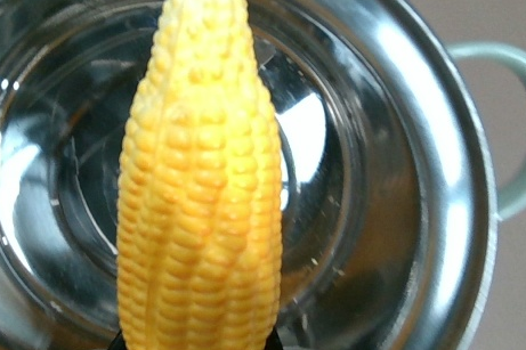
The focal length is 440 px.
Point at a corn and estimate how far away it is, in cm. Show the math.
Location: (199, 230)
Endpoints: (119, 192), (280, 192)
Span in pixels = 280 - 119 = 161 px
Real span ≈ 4.0 cm
Depth = focal length × real span / span in pixels = 440 × 4.0 / 161 = 10.9 cm
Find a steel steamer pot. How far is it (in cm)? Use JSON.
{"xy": [8, 37], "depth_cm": 15.4}
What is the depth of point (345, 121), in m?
0.20
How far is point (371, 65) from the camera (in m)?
0.15
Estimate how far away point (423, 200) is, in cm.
17.1
